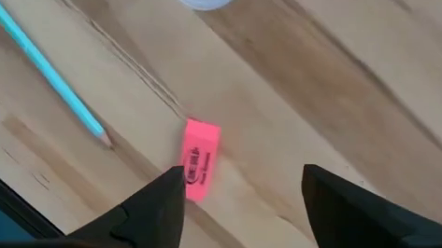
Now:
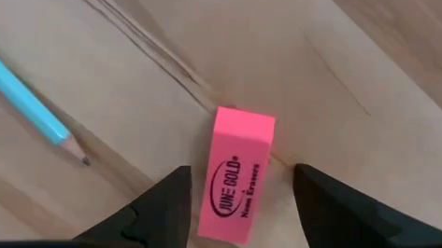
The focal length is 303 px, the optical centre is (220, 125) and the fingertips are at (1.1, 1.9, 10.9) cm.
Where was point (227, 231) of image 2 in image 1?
[191, 193]
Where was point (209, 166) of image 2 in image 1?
[183, 152]
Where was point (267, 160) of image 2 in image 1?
[215, 150]
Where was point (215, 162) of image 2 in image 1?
[185, 150]
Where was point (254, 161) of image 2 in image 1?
[207, 151]
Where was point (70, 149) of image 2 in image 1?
[103, 139]
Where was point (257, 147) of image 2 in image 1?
[209, 143]
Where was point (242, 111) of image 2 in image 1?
[201, 122]
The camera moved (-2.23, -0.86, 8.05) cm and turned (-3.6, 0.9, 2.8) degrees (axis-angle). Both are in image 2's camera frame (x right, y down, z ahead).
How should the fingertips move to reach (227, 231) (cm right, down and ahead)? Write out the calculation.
In image 1: (191, 193)
Lens distortion: small
Without the rotation = (191, 193) rotated by (3.6, -0.9, -2.8) degrees = (189, 175)
Disparity in y = 175 - 231 = -56 px
Pixels from centre = 175 - 125 = 50 px
Depth = (focal length * move down - pixels from centre * move ahead) / disparity = (303 * (-0.86) - 50 * 8.05) / (-56) = (-260.58 - 402.5) / (-56) = -663.08 / (-56) = 11.8 cm
Right of the camera = (x - centre x) * depth / focal length = (227 - 220) * 11.8 / 303 = 0.3 cm
Down from the camera = (y - centre y) * depth / focal length = (231 - 125) * 11.8 / 303 = 4.1 cm
From the fingertips = (right, down, depth) - fingertips = (0.3, 4.1, 11.8) - (1.1, 1.9, 10.9) = (-0.8, 2.2, 0.9) cm
Between the fingers? no
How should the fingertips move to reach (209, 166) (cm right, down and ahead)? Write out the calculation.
In image 1: (183, 152)
Lens distortion: small
Without the rotation = (183, 152) rotated by (3.6, -0.9, -2.8) degrees = (179, 135)
Disparity in y = 135 - 166 = -31 px
Pixels from centre = 135 - 125 = 10 px
Depth = (focal length * move down - pixels from centre * move ahead) / disparity = (303 * (-0.86) - 10 * 8.05) / (-31) = (-260.58 - 80.5) / (-31) = -341.08 / (-31) = 11.0 cm
Right of the camera = (x - centre x) * depth / focal length = (209 - 220) * 11.0 / 303 = -0.4 cm
Down from the camera = (y - centre y) * depth / focal length = (166 - 125) * 11.0 / 303 = 1.5 cm
From the fingertips = (right, down, depth) - fingertips = (-0.4, 1.5, 11.0) - (1.1, 1.9, 10.9) = (-1.5, -0.4, 0.1) cm
Between the fingers? yes
